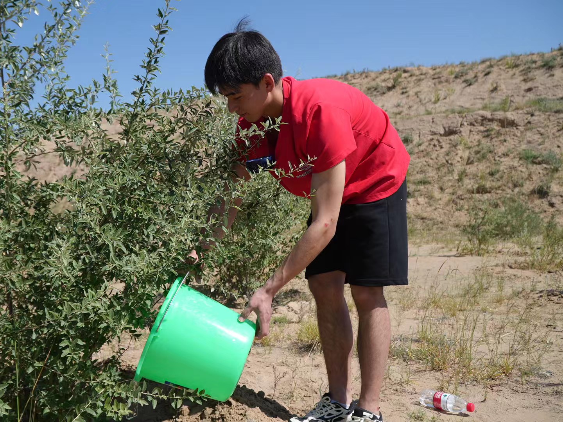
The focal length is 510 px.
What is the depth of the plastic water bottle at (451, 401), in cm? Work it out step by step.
Endpoints: (420, 395), (475, 409)
Real size ≈ 27.5 cm
Size in the image = sqrt((475 - 420)^2 + (409 - 395)^2) = 57 px
Depth = focal length * real size / size in the image = 510 * 27.5 / 57 = 246.1 cm
